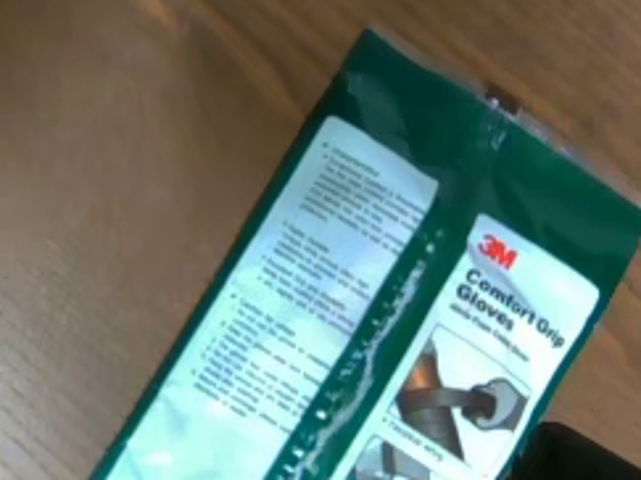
What depth would a depth sensor at the camera report for the spot at pixel (586, 341)? It's about 37.5 centimeters away.
Estimate depth: the spot at pixel (6, 315). Depth: 31.4 centimeters.
For the log: distance between the spot at pixel (586, 341) and the spot at pixel (465, 396)? That's roughly 6.1 centimeters.
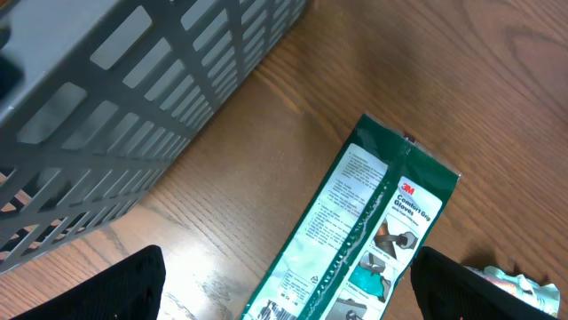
What depth would a depth sensor at the camera report for the spot at pixel (466, 31)? It's about 36.4 centimeters away.
Estimate depth: the spot at pixel (258, 227). Depth: 32.8 centimeters.
For the log: distance between the spot at pixel (297, 251) and the spot at pixel (258, 227)? That's roughly 5.1 centimeters.
